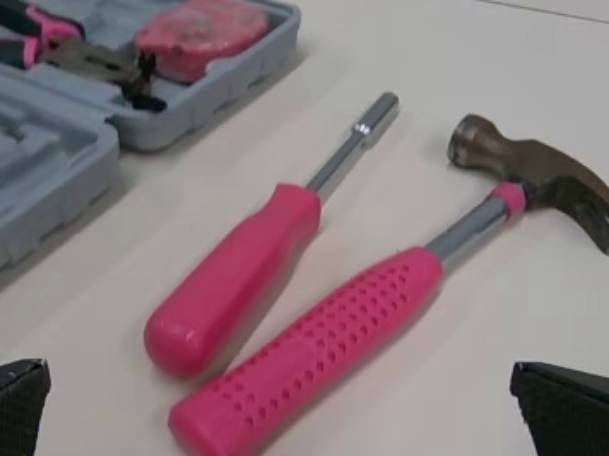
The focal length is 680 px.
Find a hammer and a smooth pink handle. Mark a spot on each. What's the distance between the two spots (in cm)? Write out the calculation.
Hammer: pixel (233, 417), depth: about 17.8 cm
Smooth pink handle: pixel (214, 306), depth: about 19.7 cm
Gap across the image: about 3.0 cm
Depth gap = 19.7 - 17.8 = 1.9 cm
Straight-line distance = sqrt(gap across the image^2 + depth gap^2) = sqrt(3.0^2 + 1.9^2) = 3.6 cm
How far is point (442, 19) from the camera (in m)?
0.336
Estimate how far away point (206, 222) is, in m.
0.248
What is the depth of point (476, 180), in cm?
25.2
